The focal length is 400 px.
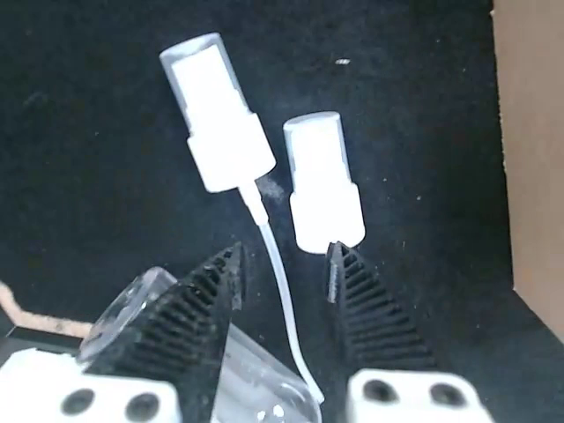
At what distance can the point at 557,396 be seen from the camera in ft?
0.62

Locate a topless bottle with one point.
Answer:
[264, 383]

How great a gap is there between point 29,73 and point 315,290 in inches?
4.79

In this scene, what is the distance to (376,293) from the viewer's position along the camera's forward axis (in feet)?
0.34

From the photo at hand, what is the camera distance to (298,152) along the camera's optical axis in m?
0.13

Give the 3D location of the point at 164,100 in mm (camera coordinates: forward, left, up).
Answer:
(129, 36, 35)

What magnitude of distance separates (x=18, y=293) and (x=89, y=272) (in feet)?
0.10

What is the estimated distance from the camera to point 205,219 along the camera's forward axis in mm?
144

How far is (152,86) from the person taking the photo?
0.13 m

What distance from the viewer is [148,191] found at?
0.454 feet

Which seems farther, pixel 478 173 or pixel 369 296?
pixel 478 173

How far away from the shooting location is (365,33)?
121 millimetres

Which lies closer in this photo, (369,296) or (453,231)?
(369,296)

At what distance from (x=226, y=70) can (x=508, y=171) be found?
0.10 metres

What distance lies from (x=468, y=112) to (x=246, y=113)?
7.3 cm

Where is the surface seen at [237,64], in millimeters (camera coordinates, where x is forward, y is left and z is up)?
(124, 12, 45)

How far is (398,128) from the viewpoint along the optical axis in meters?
0.13
